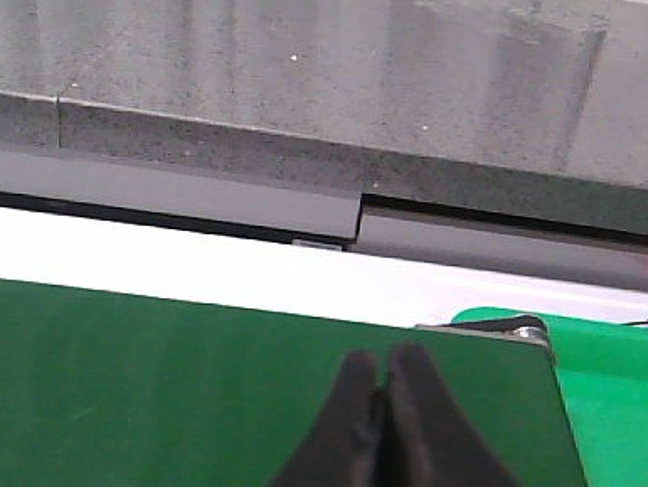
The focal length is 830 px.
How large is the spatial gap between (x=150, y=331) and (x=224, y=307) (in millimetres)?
41

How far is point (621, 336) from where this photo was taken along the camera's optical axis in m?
0.540

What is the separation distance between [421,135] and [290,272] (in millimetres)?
141

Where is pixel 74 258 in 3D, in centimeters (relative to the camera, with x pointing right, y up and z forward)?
(-17.1, -1.0, 58.8)

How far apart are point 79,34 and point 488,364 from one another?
17.66 inches

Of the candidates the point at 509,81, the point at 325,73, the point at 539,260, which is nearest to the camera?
the point at 539,260

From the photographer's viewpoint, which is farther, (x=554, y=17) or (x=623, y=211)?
(x=554, y=17)

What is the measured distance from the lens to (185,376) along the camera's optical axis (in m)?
0.404

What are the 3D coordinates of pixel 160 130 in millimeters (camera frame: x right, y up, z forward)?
(-114, 79, 588)

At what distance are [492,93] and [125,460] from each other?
0.477 metres

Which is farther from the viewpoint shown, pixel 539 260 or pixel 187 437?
pixel 539 260

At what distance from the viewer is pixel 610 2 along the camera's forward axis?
1.076m

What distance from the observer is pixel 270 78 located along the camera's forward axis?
2.197 ft

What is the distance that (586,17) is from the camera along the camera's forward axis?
98.8 centimetres

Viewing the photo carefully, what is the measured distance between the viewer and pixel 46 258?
1.917 ft

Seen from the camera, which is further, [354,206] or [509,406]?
[354,206]

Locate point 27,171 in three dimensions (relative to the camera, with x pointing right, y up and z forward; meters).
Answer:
(-0.215, 0.054, 0.621)

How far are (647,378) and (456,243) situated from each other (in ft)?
0.555

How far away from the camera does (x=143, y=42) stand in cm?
69.5

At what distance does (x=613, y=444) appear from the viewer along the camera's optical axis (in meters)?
0.498

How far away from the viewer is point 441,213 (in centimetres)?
64.0

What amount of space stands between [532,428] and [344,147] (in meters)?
0.258

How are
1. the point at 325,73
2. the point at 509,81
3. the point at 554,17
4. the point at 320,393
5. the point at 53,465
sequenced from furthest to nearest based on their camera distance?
the point at 554,17, the point at 509,81, the point at 325,73, the point at 320,393, the point at 53,465
